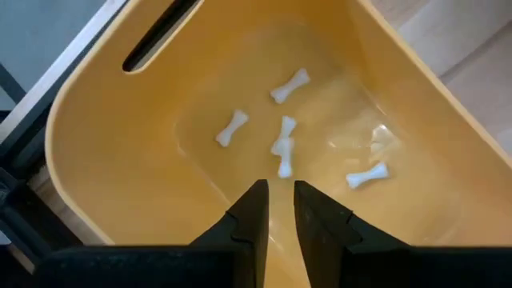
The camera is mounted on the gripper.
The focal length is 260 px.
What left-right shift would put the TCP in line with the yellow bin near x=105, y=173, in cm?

left: 8.1 cm

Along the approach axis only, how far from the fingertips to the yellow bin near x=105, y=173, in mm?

11 mm

